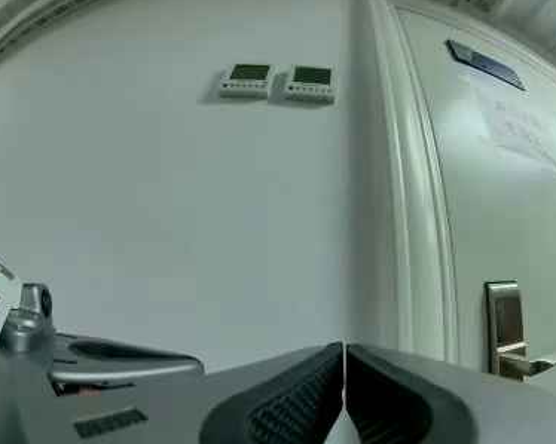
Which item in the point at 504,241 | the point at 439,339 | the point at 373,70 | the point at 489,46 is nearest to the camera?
the point at 439,339

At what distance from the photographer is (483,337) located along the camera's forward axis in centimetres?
21.2

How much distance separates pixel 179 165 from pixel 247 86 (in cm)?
17.1

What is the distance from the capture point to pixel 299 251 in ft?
0.91

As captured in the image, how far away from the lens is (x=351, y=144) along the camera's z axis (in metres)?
0.32

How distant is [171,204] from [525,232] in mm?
596

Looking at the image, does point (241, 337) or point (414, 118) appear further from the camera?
point (414, 118)

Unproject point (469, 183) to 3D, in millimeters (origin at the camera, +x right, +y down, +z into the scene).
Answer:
(321, -73, 290)

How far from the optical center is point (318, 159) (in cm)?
31.7

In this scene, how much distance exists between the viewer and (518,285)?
22.3 centimetres

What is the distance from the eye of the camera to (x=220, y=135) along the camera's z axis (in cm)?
34.3

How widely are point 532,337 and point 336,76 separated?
0.61 m

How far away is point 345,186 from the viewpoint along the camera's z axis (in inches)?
11.82

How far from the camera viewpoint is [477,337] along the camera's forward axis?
214 millimetres

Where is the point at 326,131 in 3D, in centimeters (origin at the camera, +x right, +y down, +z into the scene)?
(7.0, -14.3, 33.3)

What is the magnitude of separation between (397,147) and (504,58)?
30.92 inches

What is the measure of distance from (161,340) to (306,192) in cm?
26.5

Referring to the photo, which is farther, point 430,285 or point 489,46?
point 489,46

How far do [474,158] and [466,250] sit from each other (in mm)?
194

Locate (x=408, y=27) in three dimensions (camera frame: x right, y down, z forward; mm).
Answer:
(331, -584, 460)

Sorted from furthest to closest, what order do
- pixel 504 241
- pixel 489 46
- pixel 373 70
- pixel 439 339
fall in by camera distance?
1. pixel 489 46
2. pixel 373 70
3. pixel 504 241
4. pixel 439 339

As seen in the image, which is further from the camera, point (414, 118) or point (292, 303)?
point (414, 118)

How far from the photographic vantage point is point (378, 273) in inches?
10.13
